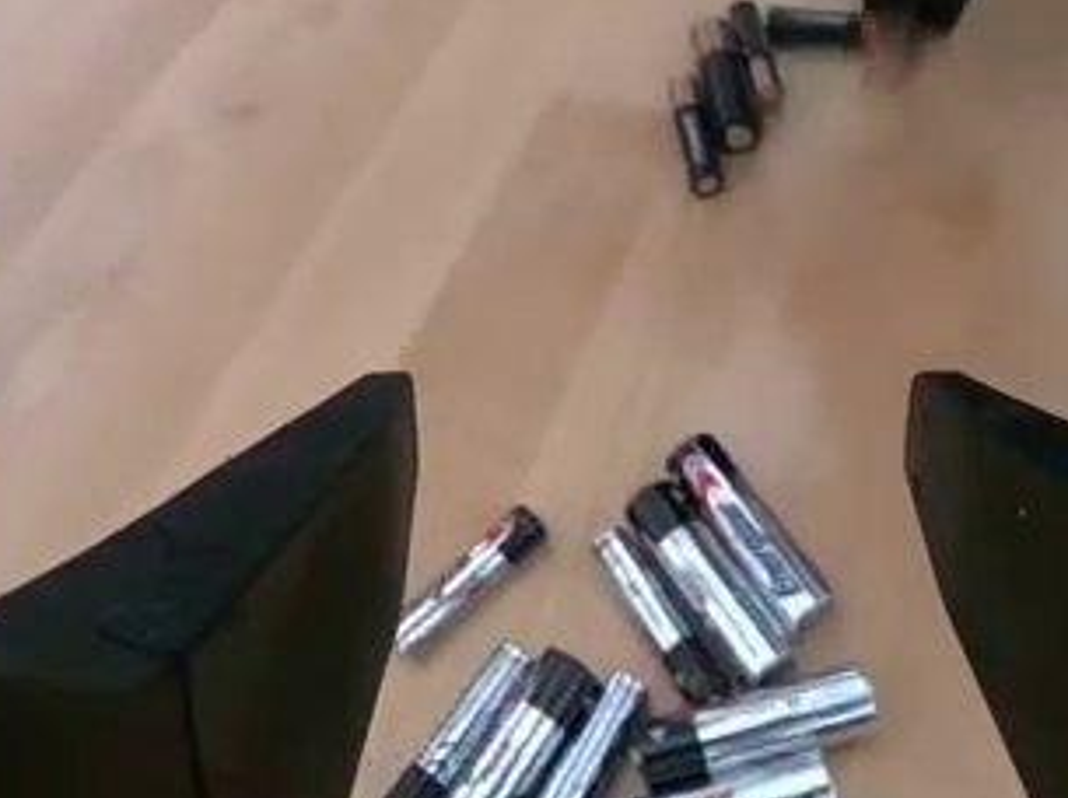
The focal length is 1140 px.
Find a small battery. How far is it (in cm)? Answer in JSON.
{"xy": [744, 519], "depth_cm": 25.4}
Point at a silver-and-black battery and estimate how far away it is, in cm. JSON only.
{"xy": [726, 740], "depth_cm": 22.7}
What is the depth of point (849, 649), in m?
0.246
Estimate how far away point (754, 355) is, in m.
0.298
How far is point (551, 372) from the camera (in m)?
0.304
